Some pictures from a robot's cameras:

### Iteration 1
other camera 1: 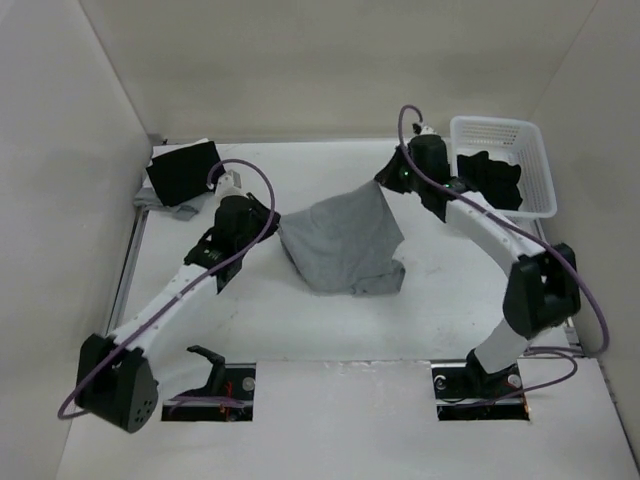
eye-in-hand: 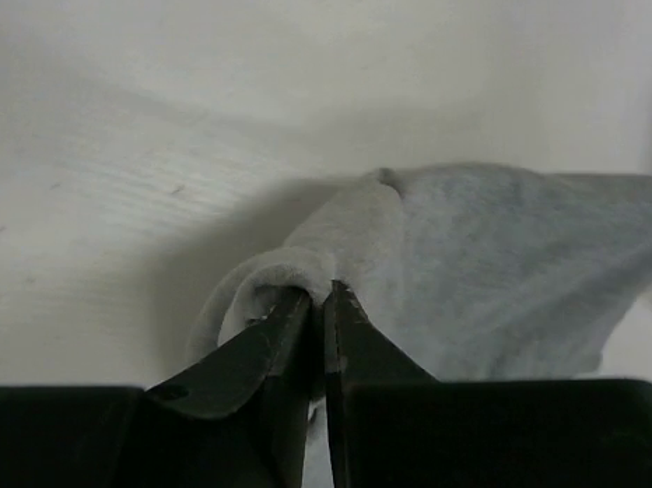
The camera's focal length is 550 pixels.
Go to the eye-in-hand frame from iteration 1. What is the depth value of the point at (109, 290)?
10.1 inches
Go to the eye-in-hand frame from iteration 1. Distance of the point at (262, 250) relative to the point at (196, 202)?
1.8 inches

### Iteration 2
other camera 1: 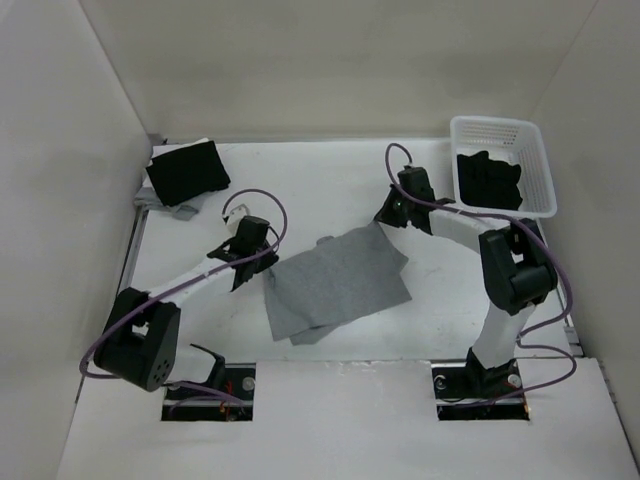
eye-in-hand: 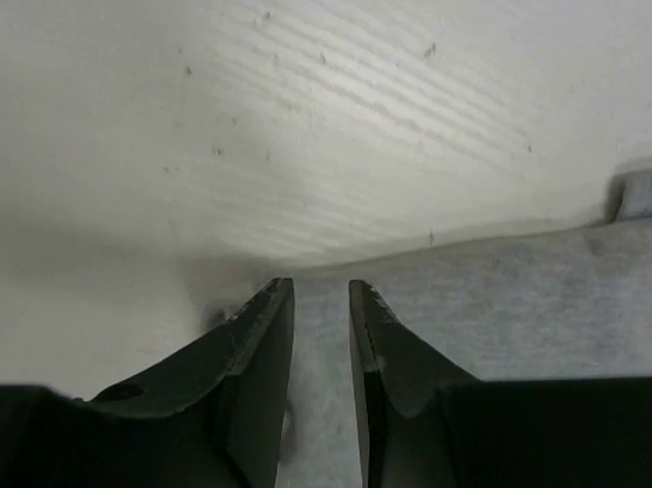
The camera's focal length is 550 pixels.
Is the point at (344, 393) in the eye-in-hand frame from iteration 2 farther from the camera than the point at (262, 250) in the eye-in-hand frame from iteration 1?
no
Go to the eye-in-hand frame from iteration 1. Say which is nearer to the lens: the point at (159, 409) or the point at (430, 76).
the point at (159, 409)
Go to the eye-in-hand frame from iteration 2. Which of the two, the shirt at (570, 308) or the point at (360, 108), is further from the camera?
the shirt at (570, 308)
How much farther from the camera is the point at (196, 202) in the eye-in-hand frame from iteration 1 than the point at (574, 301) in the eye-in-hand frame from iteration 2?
2.4 inches
